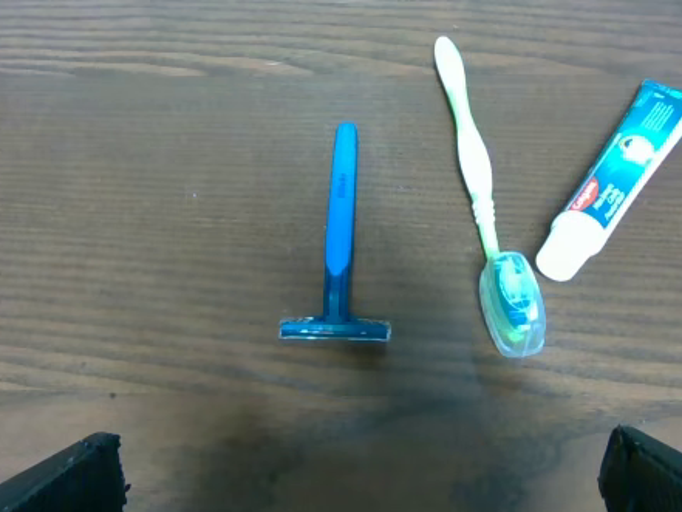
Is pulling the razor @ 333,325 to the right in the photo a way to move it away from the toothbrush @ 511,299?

no

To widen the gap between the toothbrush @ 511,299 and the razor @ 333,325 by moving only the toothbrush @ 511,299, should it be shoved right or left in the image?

right

